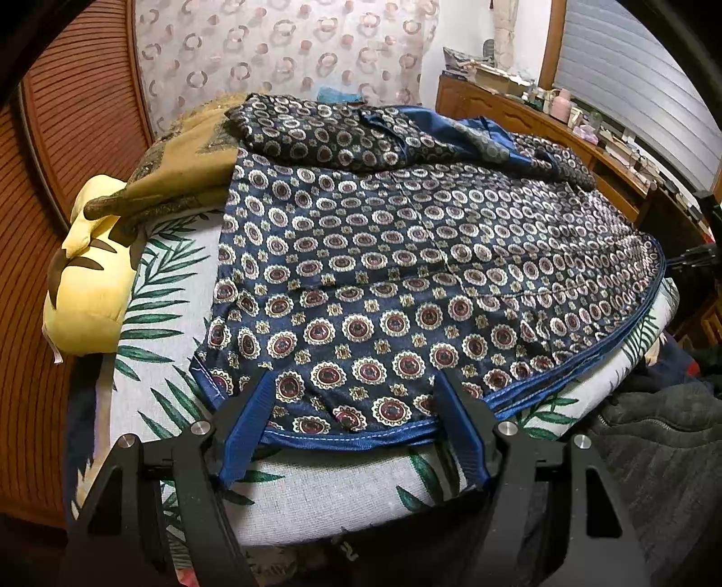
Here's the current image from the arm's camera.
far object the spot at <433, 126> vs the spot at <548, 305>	the spot at <433, 126>
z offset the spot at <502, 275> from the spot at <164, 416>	6.3 cm
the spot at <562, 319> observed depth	15.5 cm
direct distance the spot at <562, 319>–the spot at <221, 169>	26.9 cm
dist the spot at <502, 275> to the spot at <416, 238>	6.6 cm
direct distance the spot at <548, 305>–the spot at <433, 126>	25.1 cm
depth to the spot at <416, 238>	18.7 cm
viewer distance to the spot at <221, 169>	17.4 cm
